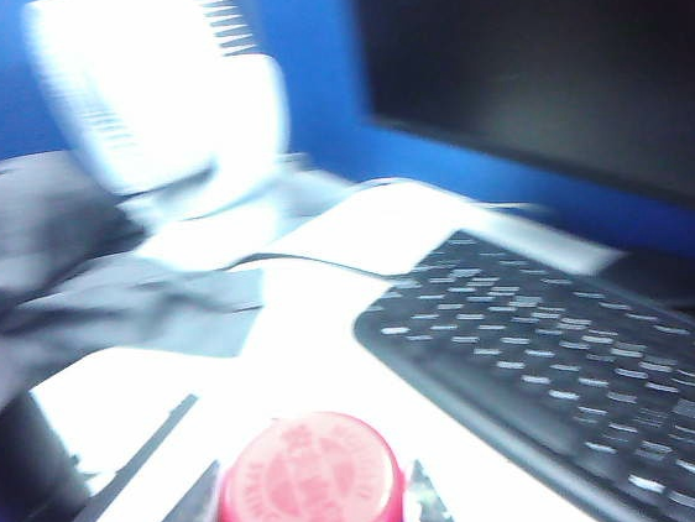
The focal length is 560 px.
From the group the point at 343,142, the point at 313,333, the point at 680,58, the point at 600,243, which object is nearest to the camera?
the point at 680,58

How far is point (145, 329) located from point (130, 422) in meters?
0.081

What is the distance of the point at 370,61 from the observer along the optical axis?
1.404 ft

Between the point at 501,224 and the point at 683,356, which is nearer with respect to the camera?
the point at 683,356

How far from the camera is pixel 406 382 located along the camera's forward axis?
0.402m

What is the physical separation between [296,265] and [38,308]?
0.218 m

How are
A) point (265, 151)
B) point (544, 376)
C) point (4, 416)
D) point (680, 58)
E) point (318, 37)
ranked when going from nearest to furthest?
point (4, 416)
point (680, 58)
point (544, 376)
point (265, 151)
point (318, 37)

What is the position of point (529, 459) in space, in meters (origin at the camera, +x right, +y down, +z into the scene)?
(0.108, 0.117, 0.333)

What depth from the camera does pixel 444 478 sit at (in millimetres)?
347

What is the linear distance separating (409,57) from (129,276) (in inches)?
11.75

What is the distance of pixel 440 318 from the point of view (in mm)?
421

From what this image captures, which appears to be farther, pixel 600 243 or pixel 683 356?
pixel 600 243

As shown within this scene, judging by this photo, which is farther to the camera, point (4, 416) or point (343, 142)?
point (343, 142)

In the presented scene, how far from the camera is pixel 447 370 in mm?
386

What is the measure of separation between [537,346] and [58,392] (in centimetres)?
36.3

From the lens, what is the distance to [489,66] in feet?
1.161

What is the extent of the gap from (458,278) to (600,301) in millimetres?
106

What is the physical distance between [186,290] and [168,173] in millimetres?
145

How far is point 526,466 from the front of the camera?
1.103 feet

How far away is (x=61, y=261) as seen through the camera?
20.19 inches

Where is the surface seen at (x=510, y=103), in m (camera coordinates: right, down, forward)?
(0.105, -0.102, 0.359)

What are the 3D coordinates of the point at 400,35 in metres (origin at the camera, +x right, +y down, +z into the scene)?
(0.037, -0.159, 0.393)

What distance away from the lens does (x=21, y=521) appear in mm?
203
